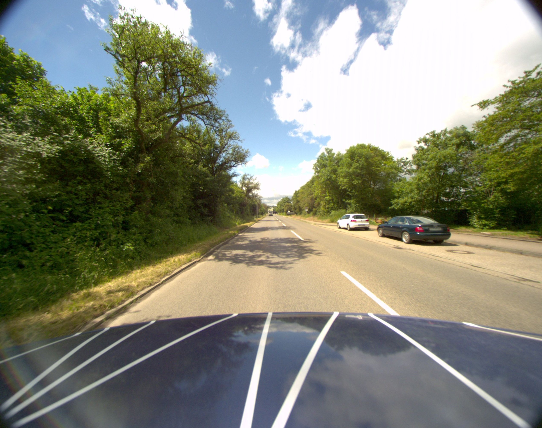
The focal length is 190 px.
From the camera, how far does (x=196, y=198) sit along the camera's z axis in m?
19.6

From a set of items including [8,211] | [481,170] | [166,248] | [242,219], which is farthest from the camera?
[242,219]

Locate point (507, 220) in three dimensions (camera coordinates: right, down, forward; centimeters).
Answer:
(2177, 58, 1796)

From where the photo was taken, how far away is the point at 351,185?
2932 centimetres

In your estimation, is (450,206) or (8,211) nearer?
(8,211)

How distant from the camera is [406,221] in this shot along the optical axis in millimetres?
10055

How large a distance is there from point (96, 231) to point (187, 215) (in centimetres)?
940

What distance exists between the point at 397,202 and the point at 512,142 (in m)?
12.2

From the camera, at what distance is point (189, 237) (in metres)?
11.0

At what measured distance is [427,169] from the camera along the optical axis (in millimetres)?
21335

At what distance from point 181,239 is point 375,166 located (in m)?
25.4

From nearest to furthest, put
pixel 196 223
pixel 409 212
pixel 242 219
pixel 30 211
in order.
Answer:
1. pixel 30 211
2. pixel 196 223
3. pixel 409 212
4. pixel 242 219

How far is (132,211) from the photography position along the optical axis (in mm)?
8790

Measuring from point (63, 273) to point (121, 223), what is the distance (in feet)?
8.71

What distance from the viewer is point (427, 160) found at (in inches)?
831

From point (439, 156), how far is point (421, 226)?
1414 centimetres

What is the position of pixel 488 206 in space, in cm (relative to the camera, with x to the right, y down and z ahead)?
(1941, -70, 1747)

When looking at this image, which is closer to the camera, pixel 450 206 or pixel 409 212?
pixel 450 206

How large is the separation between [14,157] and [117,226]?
3.12m

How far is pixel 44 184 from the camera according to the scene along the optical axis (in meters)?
5.78

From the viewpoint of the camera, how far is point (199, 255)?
7.37 metres

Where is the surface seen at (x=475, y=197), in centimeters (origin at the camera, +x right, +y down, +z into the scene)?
(2007, -165, 1916)

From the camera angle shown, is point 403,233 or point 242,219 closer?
point 403,233
